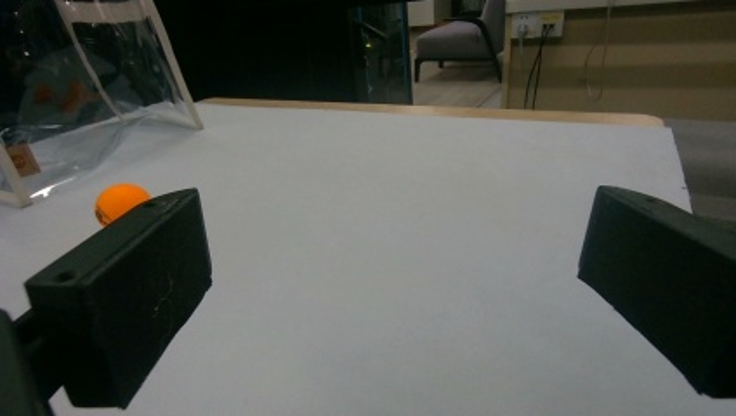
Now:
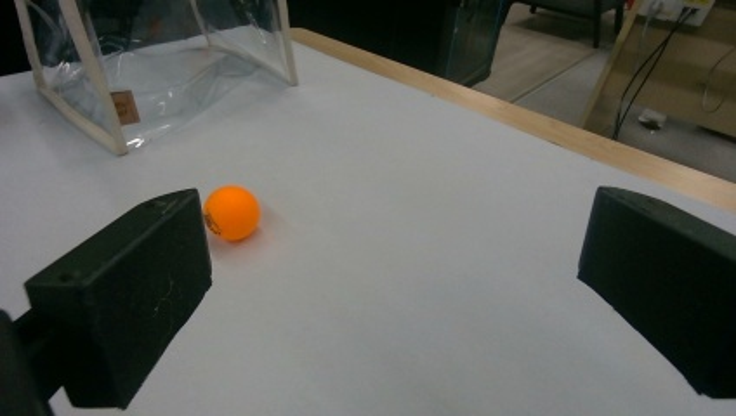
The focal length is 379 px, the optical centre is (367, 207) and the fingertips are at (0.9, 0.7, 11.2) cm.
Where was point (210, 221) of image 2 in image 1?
[104, 216]
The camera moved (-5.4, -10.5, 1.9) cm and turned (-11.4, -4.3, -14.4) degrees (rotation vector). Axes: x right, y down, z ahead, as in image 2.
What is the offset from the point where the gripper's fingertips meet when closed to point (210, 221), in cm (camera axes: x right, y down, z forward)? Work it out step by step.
In image 1: (104, 216)
Lens distortion: small
Corrected for the turn = (104, 216) rotated by (11.4, 4.3, 14.4) degrees = (152, 80)
Shift in y = 80 − 221 = -141 px
Pixels from centre = 80 − 207 = -127 px
Depth = (focal length × move down − pixels from centre × move ahead) ÷ shift = (379 × (-10.5) − (-127) × 1.9) ÷ (-141) = (-3979.5 − (-241.3)) ÷ (-141) = -3738.2 ÷ (-141) = 26.5 cm
Right of the camera = (x − centre x) × depth ÷ focal length = (210 − 367) × 26.5 ÷ 379 = -11.0 cm
Down from the camera = (y − centre y) × depth ÷ focal length = (221 − 207) × 26.5 ÷ 379 = 1.0 cm
Offset = (right, down, depth) − fingertips = (-11.0, 1.0, 26.5) − (0.9, 0.7, 11.2) = (-11.9, 0.3, 15.3) cm
Is that point where the fingertips would close? no
